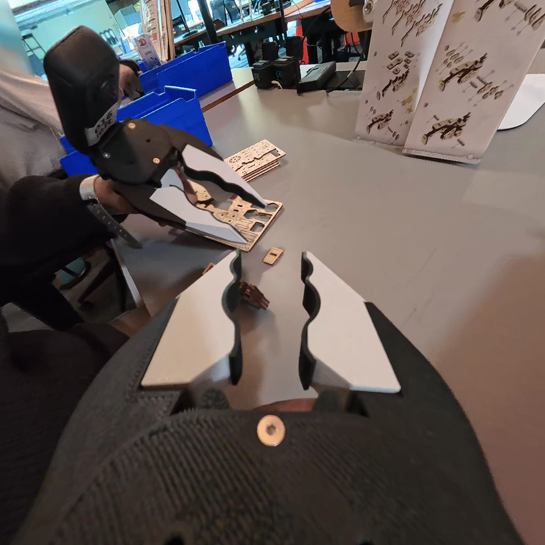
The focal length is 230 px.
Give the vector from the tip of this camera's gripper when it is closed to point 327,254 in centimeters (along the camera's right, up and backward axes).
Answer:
(5.9, 0.5, -9.4)

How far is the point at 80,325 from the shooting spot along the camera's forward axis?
329 mm

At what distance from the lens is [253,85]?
0.76 metres

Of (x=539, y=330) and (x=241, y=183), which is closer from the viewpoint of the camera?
(x=539, y=330)

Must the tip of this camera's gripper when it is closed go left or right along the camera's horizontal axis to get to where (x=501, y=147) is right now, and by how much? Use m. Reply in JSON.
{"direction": "right", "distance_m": 0.276}

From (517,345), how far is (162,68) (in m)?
1.24

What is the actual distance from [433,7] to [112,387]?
423 millimetres

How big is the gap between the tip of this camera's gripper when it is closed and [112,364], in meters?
0.11

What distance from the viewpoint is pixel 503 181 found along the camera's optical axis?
0.799 ft

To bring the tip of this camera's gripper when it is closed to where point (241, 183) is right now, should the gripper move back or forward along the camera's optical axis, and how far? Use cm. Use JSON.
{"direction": "forward", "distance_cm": 9.3}

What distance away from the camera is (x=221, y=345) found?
7.3cm

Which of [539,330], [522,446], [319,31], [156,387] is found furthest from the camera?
[319,31]

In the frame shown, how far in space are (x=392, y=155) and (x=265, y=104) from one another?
43.7cm

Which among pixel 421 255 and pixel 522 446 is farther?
pixel 421 255

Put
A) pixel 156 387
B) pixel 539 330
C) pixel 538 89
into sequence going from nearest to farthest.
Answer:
pixel 156 387 → pixel 539 330 → pixel 538 89

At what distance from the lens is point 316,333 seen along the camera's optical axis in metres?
0.08

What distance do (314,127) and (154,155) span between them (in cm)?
34.3

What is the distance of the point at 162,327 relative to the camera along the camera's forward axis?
8.0 centimetres

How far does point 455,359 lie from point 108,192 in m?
0.36

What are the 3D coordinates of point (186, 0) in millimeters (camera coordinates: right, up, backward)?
(-1418, 4502, -3787)

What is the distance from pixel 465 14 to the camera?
0.760 ft

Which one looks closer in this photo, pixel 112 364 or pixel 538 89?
pixel 112 364

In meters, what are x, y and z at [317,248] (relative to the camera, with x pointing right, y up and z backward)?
(0.050, 0.027, -0.255)

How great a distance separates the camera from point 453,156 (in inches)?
10.81

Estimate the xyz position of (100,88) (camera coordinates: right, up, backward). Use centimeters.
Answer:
(-11.7, 12.5, -15.5)

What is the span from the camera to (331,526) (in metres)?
0.04

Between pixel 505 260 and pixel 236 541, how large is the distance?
260 millimetres
